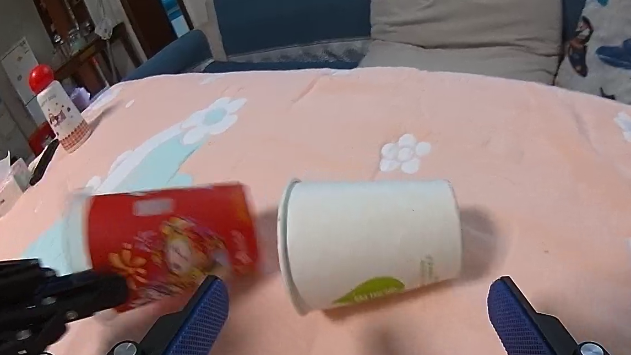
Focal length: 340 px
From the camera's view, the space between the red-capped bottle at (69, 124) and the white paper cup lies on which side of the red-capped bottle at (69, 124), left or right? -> right
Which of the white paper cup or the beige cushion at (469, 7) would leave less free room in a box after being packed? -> the beige cushion
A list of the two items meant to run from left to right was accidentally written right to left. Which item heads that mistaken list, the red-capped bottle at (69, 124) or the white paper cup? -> the white paper cup
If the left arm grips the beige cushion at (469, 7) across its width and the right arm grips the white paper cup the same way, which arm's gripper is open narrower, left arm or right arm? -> right arm
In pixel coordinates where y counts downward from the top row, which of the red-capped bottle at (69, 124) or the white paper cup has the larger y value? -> the white paper cup
